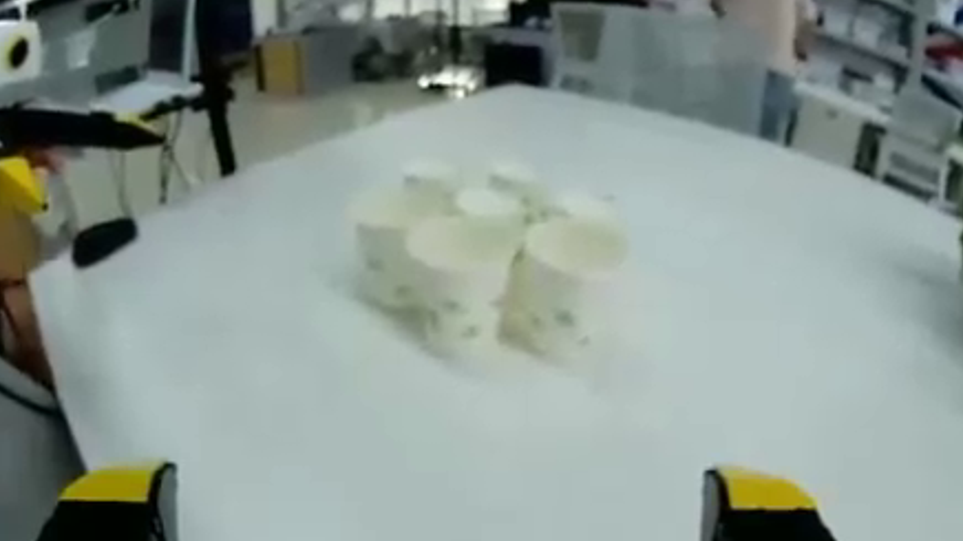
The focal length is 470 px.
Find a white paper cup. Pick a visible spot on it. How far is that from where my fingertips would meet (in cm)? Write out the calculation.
Where the fingertips would meet: pixel (473, 456), depth: about 12.8 cm
White paper cup: pixel (462, 257), depth: about 29.5 cm
Ahead = object depth - fingertip depth = 29.5 - 12.8 = 16.7 cm
Right of the fingertips: about 0.7 cm
Down from the fingertips: about -6.0 cm
Total distance = sqrt(ahead^2 + right^2 + down^2) = sqrt(16.7^2 + 0.7^2 + (-6.0)^2) = 17.8 cm
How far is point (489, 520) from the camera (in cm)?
21.8
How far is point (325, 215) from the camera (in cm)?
53.6
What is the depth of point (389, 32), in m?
4.953
